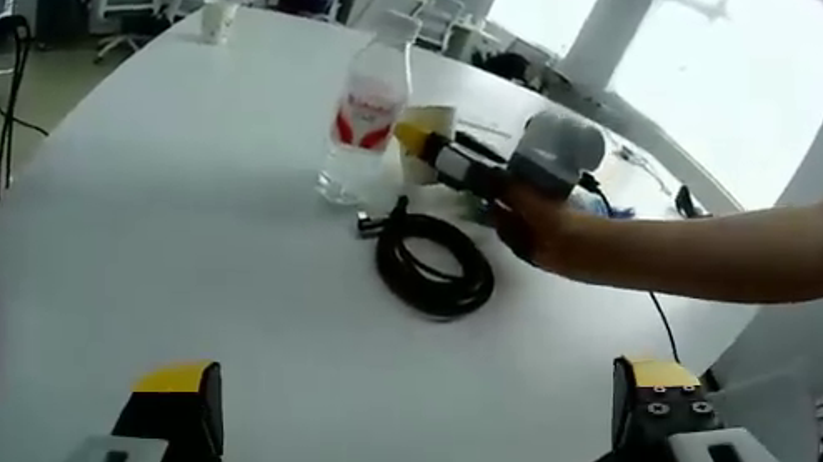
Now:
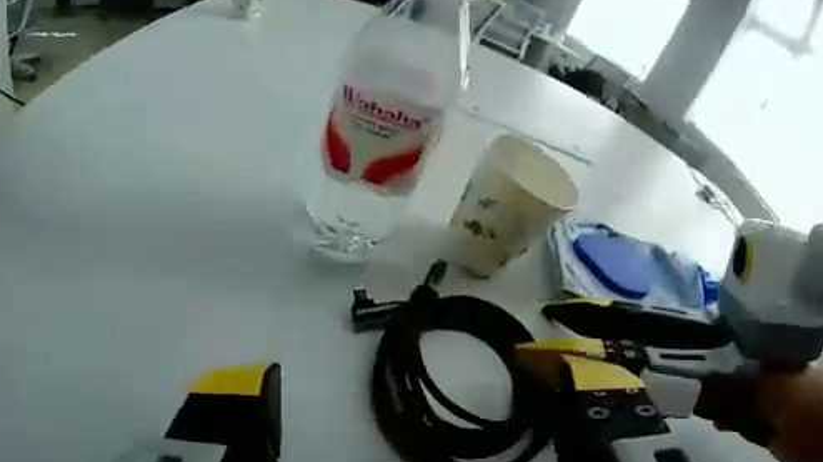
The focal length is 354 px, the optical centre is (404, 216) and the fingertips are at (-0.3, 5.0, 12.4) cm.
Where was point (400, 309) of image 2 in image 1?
[386, 223]
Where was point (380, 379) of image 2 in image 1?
[382, 261]
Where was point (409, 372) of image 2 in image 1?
[400, 253]
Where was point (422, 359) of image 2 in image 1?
[406, 248]
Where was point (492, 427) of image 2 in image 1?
[457, 281]
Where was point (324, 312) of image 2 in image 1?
[337, 232]
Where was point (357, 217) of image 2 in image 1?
[354, 172]
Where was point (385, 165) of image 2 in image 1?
[372, 136]
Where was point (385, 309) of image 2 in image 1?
[377, 223]
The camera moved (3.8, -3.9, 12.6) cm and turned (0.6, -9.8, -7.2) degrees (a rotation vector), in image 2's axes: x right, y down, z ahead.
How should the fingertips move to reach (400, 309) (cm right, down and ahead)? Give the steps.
In image 1: (386, 223)
Lens distortion: small
With the camera's turn undone = (386, 223) rotated by (-0.6, 9.8, 7.2) degrees = (446, 228)
Parallax in y = 228 − 309 = -81 px
Pixels from centre = 228 − 216 = 12 px
Depth = (focal length × move down − pixels from centre × move ahead) ÷ parallax = (354 × (-3.9) − 12 × 12.6) ÷ (-81) = (-1380.6 − 151.2) ÷ (-81) = -1531.8 ÷ (-81) = 18.9 cm
Right of the camera = (x − centre x) × depth ÷ focal length = (400 − 404) × 18.9 ÷ 354 = -0.2 cm
Down from the camera = (y − centre y) × depth ÷ focal length = (309 − 216) × 18.9 ÷ 354 = 5.0 cm
Offset = (right, down, depth) − fingertips = (-0.2, 5.0, 18.9) − (-0.3, 5.0, 12.4) = (0.1, 0.0, 6.5) cm
Between the fingers? no
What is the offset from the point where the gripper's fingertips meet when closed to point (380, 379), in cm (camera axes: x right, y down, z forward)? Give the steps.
In image 1: (382, 261)
Lens distortion: too large to triangulate
Estimated depth ≈ 15.2 cm
Right of the camera ≈ -1.1 cm
Down from the camera ≈ 7.6 cm
Offset = (right, down, depth) − fingertips = (-1.1, 7.6, 15.2) − (-0.3, 5.0, 12.4) = (-0.8, 2.6, 2.8) cm
Between the fingers? no
